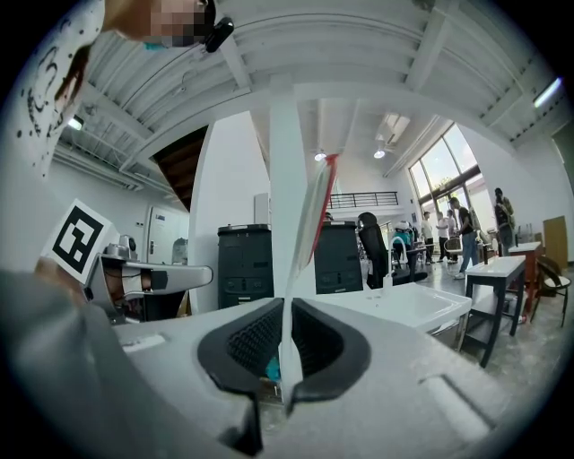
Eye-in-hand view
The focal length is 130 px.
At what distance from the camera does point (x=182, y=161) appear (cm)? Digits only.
177.3

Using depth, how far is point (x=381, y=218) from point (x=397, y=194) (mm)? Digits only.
1518

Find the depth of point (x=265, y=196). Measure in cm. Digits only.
234.3

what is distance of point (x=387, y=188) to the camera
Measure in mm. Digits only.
5635

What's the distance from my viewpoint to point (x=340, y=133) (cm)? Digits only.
463.0

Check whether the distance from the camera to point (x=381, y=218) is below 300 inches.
Yes

